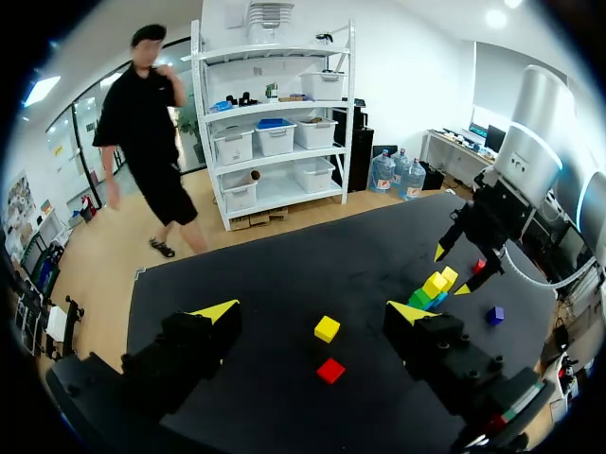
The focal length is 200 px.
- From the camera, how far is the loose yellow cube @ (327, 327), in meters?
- That's 0.289 meters.
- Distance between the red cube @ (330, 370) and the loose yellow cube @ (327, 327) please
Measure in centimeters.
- Estimated: 7.2 centimeters.
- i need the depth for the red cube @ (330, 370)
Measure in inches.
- Approximately 9.2 inches.
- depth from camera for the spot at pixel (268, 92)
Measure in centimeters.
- It's about 120.4 centimeters away.
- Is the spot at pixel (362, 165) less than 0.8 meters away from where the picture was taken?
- no
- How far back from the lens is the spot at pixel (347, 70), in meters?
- Roughly 1.471 meters.
